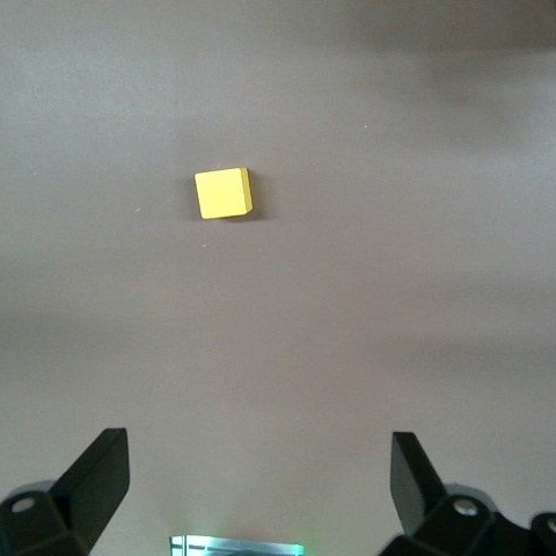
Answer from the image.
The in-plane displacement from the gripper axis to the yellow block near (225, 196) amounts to 6 cm to the left and 11 cm up.
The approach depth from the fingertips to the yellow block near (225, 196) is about 33 cm.
